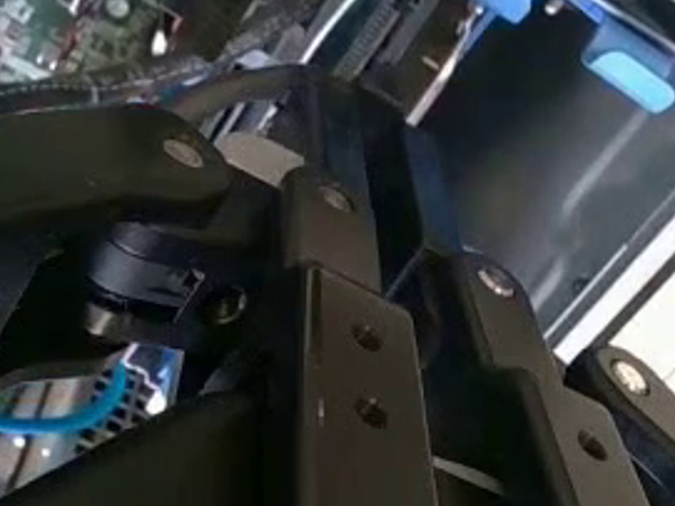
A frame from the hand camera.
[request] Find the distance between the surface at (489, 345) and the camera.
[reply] 111 mm.
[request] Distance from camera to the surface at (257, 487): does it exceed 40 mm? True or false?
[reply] True.
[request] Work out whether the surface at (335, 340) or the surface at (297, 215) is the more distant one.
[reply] The surface at (297, 215).
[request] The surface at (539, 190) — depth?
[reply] 233 mm.
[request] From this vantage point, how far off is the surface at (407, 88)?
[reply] 179 mm.
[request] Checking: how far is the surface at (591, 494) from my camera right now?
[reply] 90 mm.
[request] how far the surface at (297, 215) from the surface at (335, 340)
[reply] 25 mm.
